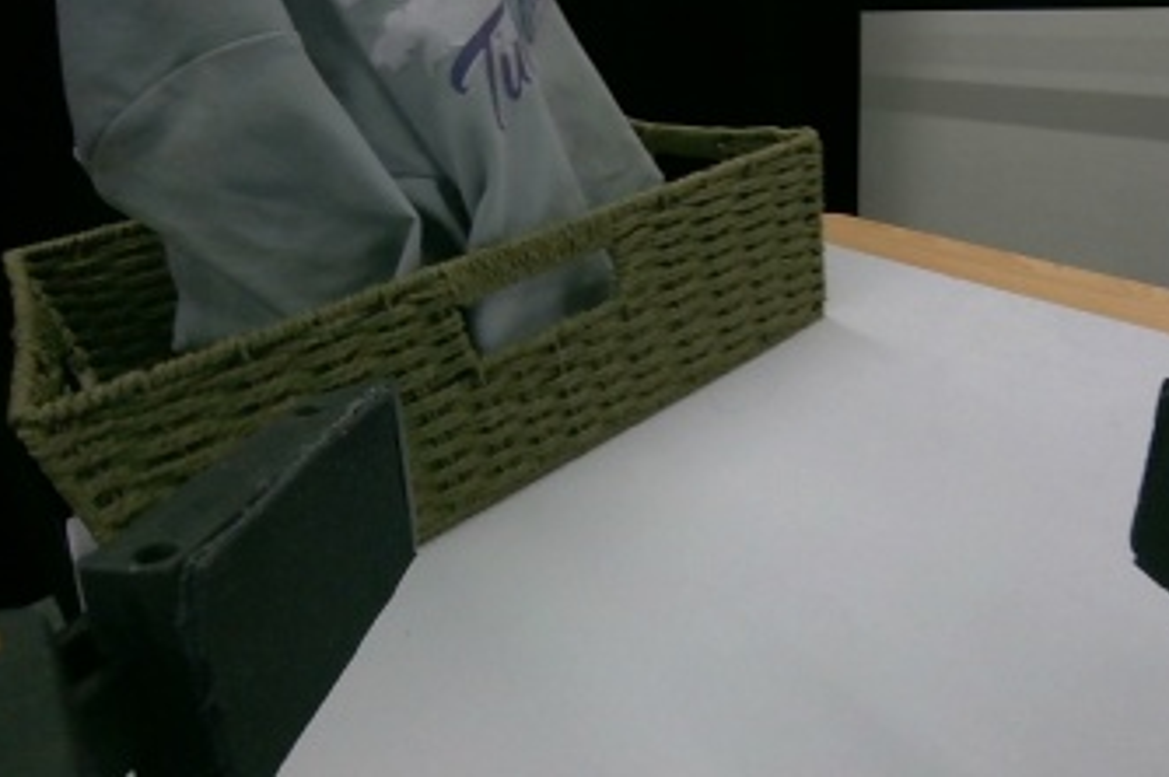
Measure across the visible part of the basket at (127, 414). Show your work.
Actual size: about 37.4 cm
Edges: (16, 429), (821, 275)
Size in pixels = sqrt((821 - 16)^2 + (429 - 275)^2) = 820 px
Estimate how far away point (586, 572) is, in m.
0.315
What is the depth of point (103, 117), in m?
0.268
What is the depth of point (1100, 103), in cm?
139.9
